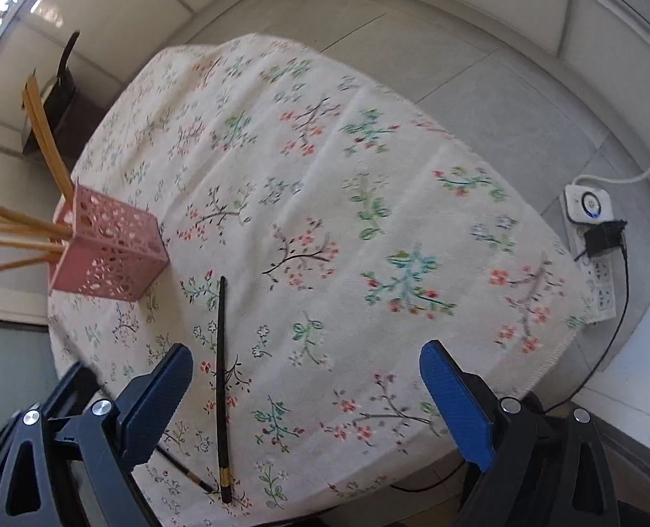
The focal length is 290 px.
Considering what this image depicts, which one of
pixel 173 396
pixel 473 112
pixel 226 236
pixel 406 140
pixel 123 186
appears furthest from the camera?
pixel 473 112

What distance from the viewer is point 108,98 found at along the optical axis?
80.1 cm

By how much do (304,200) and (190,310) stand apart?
0.429 feet

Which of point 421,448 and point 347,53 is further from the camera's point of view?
point 347,53

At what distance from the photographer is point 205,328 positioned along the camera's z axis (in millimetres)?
215

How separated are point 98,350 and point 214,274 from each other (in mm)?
226

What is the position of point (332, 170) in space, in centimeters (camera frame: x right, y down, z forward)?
(0.6, -6.6, 19.9)

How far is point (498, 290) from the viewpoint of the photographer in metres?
0.148

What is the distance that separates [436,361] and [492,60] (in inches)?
25.78

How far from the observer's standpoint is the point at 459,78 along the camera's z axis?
44.7 cm

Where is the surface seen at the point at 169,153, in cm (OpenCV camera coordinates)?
(-17.4, -12.6, 27.7)

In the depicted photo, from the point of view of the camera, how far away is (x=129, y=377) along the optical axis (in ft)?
0.796

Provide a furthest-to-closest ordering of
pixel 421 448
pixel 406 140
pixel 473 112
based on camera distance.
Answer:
pixel 473 112 > pixel 406 140 > pixel 421 448

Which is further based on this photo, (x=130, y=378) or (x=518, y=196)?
(x=130, y=378)

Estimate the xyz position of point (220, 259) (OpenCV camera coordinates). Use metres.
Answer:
(-0.083, -0.003, 0.221)

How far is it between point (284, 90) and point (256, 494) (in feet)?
1.147

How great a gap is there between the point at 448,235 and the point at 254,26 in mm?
997

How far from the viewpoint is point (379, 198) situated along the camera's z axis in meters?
0.185

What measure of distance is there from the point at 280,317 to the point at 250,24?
1025mm

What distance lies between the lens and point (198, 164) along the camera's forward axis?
0.250 metres

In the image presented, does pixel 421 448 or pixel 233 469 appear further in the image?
pixel 233 469

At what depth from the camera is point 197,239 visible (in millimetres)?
234

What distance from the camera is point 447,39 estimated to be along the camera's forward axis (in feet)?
1.538
